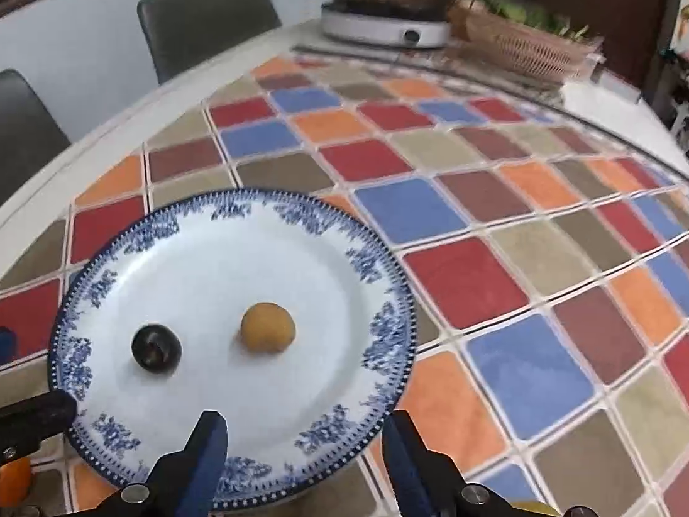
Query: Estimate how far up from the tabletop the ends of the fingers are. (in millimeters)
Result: 57
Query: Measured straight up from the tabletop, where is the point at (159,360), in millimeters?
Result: 16
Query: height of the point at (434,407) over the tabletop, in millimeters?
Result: 0
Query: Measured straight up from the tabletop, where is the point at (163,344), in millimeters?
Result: 19
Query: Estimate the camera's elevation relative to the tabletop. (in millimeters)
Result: 184
